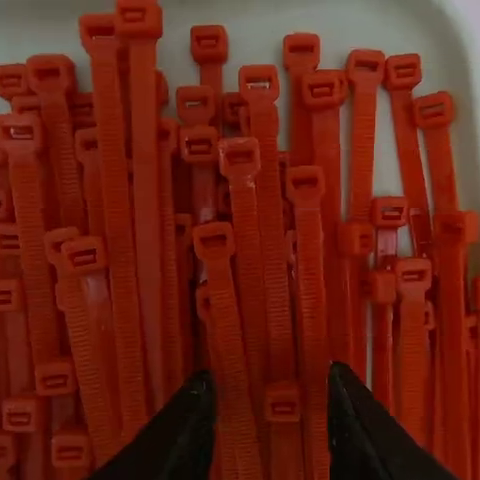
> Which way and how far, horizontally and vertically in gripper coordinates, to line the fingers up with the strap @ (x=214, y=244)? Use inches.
0.5 in to the left; 1.2 in up.
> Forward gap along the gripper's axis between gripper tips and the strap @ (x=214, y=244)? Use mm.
14 mm.
